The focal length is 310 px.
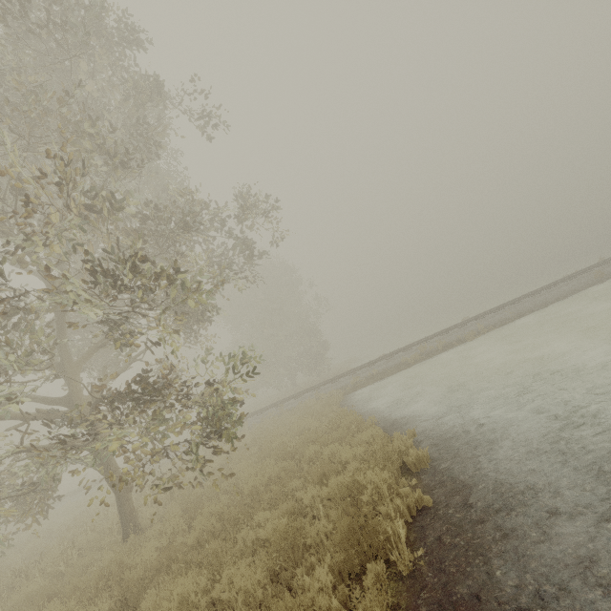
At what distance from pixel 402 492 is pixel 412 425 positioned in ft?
13.1

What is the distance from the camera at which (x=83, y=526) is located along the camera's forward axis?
38.7 feet

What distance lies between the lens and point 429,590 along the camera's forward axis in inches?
131

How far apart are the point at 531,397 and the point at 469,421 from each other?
1.59m

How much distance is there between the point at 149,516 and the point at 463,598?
9726 millimetres

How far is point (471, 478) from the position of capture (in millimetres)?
5039

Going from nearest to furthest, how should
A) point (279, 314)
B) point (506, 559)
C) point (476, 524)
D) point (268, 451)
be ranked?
point (506, 559), point (476, 524), point (268, 451), point (279, 314)

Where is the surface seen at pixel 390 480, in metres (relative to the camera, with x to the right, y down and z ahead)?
(1.36, 2.80, 4.88)

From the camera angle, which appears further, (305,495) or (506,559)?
(305,495)

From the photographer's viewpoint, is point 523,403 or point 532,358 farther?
point 532,358

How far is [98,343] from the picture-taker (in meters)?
9.30

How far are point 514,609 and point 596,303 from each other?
2037 cm

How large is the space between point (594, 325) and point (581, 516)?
40.1 feet

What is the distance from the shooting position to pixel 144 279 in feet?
16.2

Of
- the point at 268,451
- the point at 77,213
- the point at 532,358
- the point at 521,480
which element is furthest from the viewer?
the point at 532,358

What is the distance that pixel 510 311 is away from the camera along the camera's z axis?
803 inches

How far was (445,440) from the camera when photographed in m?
6.83

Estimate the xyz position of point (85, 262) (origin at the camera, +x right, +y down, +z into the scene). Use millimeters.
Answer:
(-3357, -663, 4660)

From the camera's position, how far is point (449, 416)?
820cm

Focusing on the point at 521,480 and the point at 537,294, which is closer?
the point at 521,480

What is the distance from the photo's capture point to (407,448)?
22.5ft

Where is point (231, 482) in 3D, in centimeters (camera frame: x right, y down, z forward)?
(-220, 527, 909)

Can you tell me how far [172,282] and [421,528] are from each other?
17.7ft
